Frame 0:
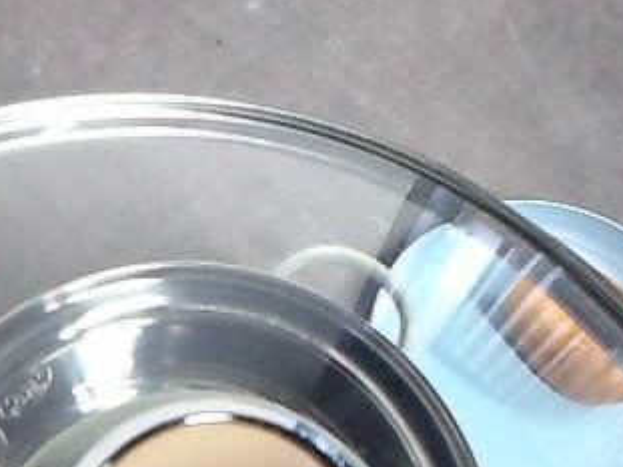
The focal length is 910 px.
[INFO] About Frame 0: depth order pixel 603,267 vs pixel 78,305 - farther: pixel 603,267
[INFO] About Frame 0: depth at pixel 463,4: 68cm
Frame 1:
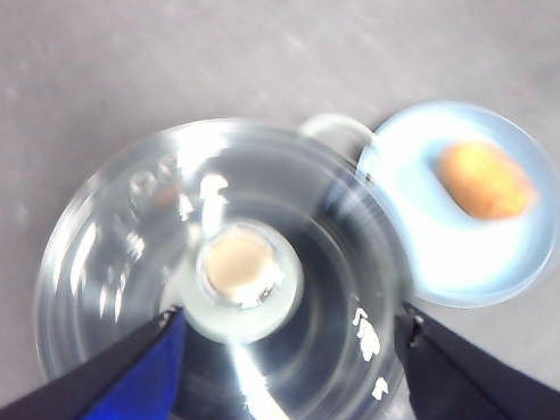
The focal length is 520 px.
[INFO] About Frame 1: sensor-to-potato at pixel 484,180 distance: 47cm
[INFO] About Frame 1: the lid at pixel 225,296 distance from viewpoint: 28cm
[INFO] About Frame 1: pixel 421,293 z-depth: 48cm
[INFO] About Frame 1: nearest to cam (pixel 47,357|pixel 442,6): pixel 47,357
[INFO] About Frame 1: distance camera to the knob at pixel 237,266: 28cm
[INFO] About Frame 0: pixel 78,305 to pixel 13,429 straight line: 3cm
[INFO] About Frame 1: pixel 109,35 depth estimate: 56cm
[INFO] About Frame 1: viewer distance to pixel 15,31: 55cm
